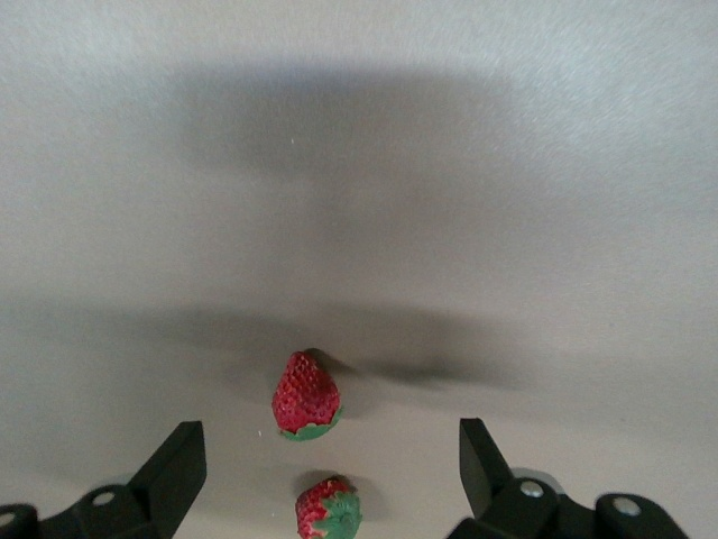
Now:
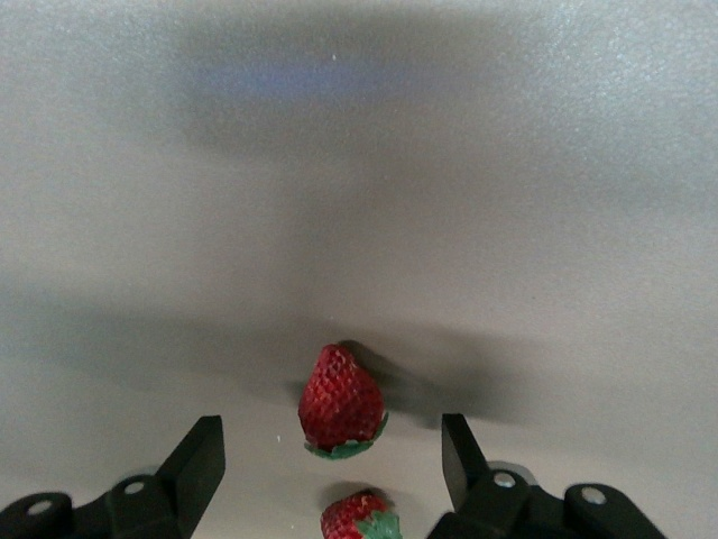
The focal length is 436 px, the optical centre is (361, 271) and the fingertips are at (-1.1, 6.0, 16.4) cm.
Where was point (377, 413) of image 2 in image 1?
[333, 402]
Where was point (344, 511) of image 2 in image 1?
[313, 492]
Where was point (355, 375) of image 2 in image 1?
[315, 374]
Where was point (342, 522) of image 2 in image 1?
[311, 501]
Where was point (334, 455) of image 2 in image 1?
[298, 436]
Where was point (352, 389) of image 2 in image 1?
[313, 384]
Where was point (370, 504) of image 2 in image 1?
[334, 486]
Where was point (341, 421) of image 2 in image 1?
[303, 410]
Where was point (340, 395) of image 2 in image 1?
[303, 389]
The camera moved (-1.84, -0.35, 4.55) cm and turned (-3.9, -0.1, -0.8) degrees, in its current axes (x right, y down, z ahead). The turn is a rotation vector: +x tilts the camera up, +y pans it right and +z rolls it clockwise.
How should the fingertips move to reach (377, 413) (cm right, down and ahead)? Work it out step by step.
Same point in image 1: (333, 402)
Lens distortion: small
Without the rotation = (333, 402) rotated by (3.9, 0.1, 0.8) degrees = (333, 370)
Shift in x = 333 − 377 = -44 px
Pixels from centre = 333 − 361 = -28 px
Depth = (focal length × move right − pixels from centre × move ahead) ÷ shift = (436 × (-1.84) − (-28) × 4.55) ÷ (-44) = (-802.24 − (-127.4)) ÷ (-44) = -674.84 ÷ (-44) = 15.3 cm
Right of the camera = (x − centre x) × depth ÷ focal length = (377 − 361) × 15.3 ÷ 436 = 0.6 cm
Down from the camera = (y − centre y) × depth ÷ focal length = (413 − 271) × 15.3 ÷ 436 = 5.0 cm
From the fingertips = (right, down, depth) − fingertips = (0.6, 5.0, 15.3) − (-1.1, 6.0, 16.4) = (1.7, -1.0, -1.1) cm
If I closed now, would that point be between the fingertips? maybe
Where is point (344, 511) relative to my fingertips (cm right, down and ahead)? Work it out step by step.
Same point in image 1: (313, 492)
Lens distortion: small
Without the rotation = (313, 492) rotated by (3.9, 0.1, 0.8) degrees = (312, 455)
Shift in y = 455 − 511 = -56 px
Pixels from centre = 455 − 271 = 184 px
Depth = (focal length × move down − pixels from centre × move ahead) ÷ shift = (436 × (-0.35) − 184 × 4.55) ÷ (-56) = (-152.6 − 837.2) ÷ (-56) = -989.8 ÷ (-56) = 17.7 cm
Right of the camera ≈ -0.7 cm
Down from the camera ≈ 9.9 cm
From the fingertips = (right, down, depth) − fingertips = (-0.7, 9.9, 17.7) − (-1.1, 6.0, 16.4) = (0.4, 3.9, 1.3) cm
If I closed now, would that point be between the fingertips? no
